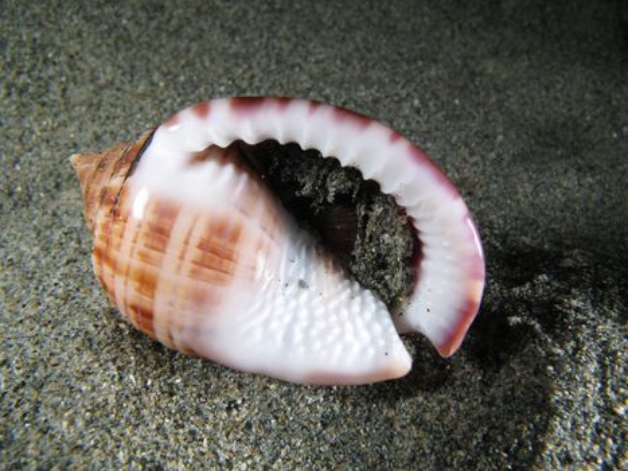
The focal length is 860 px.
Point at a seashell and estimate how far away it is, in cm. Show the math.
Pixel: (261, 259)
Opposite edges: (84, 198), (479, 295)
Span in the image = sqrt((479 - 84)**2 + (295 - 198)**2) = 407 px
Real span ~ 5.7 cm
Depth = focal length * real span / span in the image = 860 * 5.7 / 407 = 12.0 cm
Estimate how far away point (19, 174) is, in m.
0.152
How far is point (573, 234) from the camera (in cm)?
14.6
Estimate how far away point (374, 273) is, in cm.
12.9
